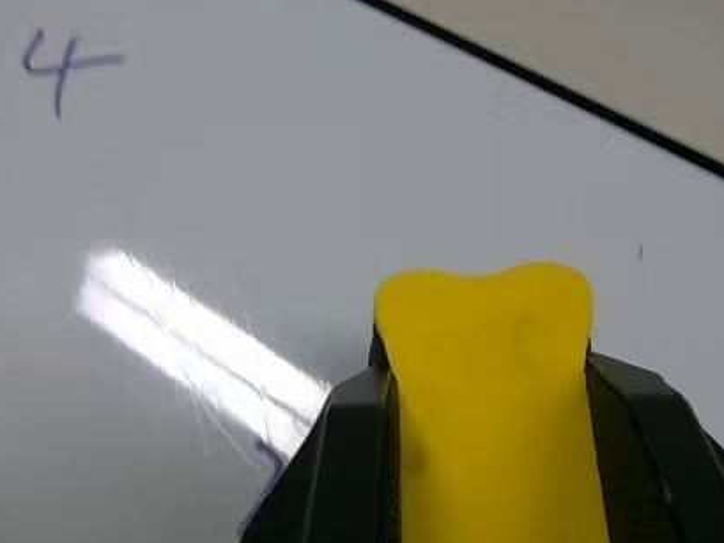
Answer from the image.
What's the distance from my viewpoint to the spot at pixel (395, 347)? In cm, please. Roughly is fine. About 10 centimetres.
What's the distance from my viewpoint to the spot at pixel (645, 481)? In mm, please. About 69 millimetres.
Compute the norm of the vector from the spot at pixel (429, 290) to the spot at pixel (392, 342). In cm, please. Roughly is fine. About 1 centimetre.
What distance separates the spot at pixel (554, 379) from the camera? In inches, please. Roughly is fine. About 4 inches.
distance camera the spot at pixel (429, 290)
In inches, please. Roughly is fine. About 4 inches.
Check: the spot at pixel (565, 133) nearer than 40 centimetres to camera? Yes.
